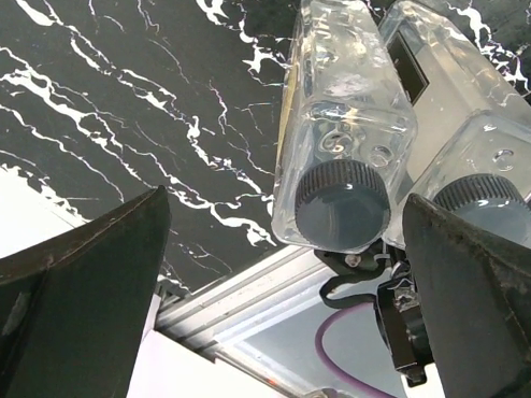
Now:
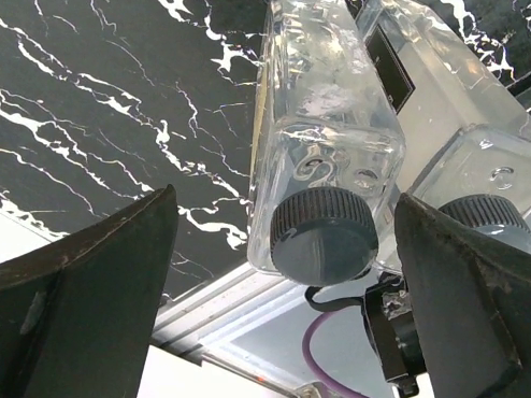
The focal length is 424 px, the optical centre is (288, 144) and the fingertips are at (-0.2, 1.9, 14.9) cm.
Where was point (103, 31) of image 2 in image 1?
[147, 31]
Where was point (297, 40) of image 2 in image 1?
[324, 39]
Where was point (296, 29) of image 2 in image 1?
[323, 31]
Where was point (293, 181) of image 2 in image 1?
[317, 153]
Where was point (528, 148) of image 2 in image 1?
[528, 134]
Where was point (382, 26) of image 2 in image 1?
[402, 32]
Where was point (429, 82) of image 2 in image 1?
[442, 77]
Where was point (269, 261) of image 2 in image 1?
[293, 227]
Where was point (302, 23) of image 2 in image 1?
[329, 26]
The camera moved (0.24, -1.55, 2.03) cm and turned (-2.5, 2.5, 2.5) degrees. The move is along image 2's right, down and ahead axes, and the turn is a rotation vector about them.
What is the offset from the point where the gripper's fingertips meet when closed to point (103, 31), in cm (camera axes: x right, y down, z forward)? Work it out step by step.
Same point in image 1: (147, 31)
Lens distortion: small
Without the rotation = (147, 31) rotated by (2.5, -2.5, -2.5) degrees = (119, 16)
Parallax in x = 119 - 103 = 16 px
Pixels from centre = 119 - 288 = -169 px
Depth = (focal length * move right - pixels from centre * move ahead) / parallax = (424 * 0.24 - (-169) * 2.03) / 16 = (101.76 - (-343.07)) / 16 = 444.83 / 16 = 27.8 cm
Right of the camera: about -12.3 cm
Down from the camera: about -7.5 cm
From the fingertips = (right, down, depth) - fingertips = (-12.3, -7.5, 27.8) - (-0.2, 1.9, 14.9) = (-12.1, -9.4, 12.9) cm
Would the fingertips close on that exact spot? no
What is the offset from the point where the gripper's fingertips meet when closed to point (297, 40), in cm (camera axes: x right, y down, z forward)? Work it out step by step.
Same point in image 1: (324, 39)
Lens distortion: small
Without the rotation = (324, 39) rotated by (2.5, -2.5, -2.5) degrees = (301, 18)
Parallax in y = 18 - 40 = -22 px
Pixels from centre = 18 - 144 = -126 px
Depth = (focal length * move down - pixels from centre * move ahead) / parallax = (424 * (-1.55) - (-126) * 2.03) / (-22) = (-657.2 - (-255.78)) / (-22) = -401.42 / (-22) = 18.2 cm
Right of the camera = (x - centre x) * depth / focal length = (297 - 288) * 18.2 / 424 = 0.4 cm
Down from the camera = (y - centre y) * depth / focal length = (40 - 144) * 18.2 / 424 = -4.5 cm
From the fingertips = (right, down, depth) - fingertips = (0.4, -4.5, 18.2) - (-0.2, 1.9, 14.9) = (0.6, -6.4, 3.3) cm
Would the fingertips close on that exact spot? no
